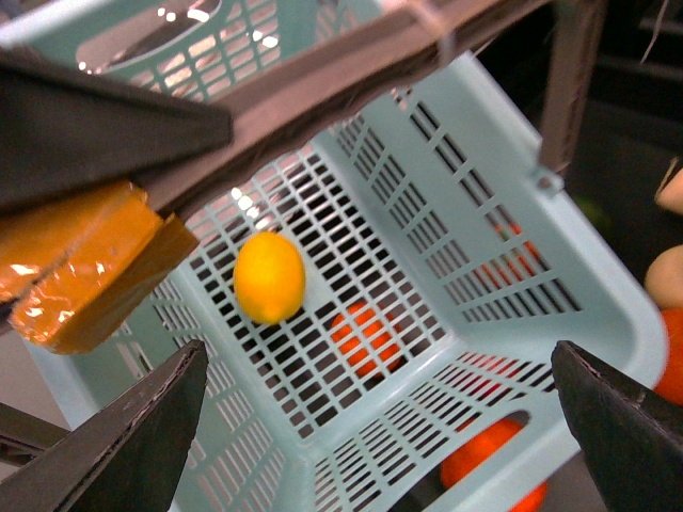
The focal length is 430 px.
<question>Measured horizontally, which is nearer the right border of the photo: the grey basket handle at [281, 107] or the orange at [387, 349]?</question>
<answer>the orange</answer>
<question>When passing the orange at [387, 349] over to the grey basket handle, does the object travel leftward in the photo?</question>
<answer>yes</answer>
<question>If depth is the z coordinate along the optical axis, pointing away from the lens, is the depth of the orange at [387, 349] higher than that of the grey basket handle?</question>
<answer>yes</answer>
